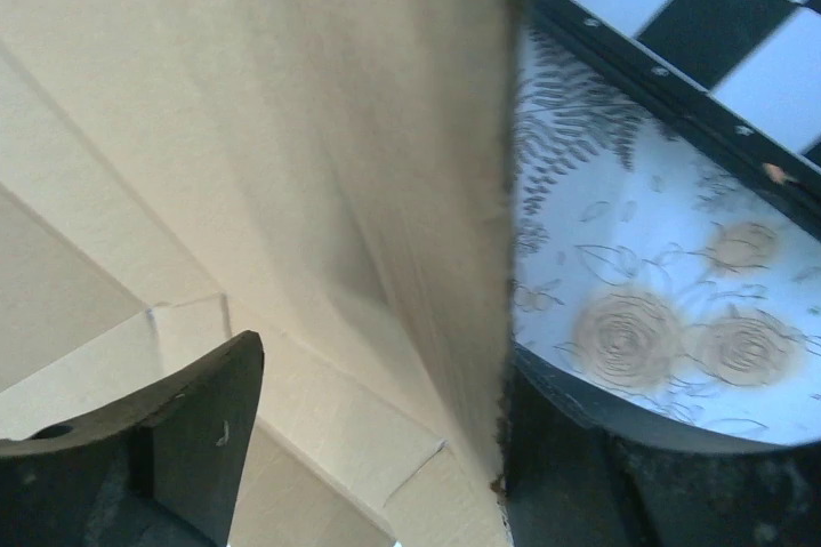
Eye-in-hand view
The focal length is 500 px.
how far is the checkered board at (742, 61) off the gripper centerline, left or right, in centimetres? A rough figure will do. right: 13 cm
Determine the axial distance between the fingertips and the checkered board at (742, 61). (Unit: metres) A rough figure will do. approximately 0.09 m
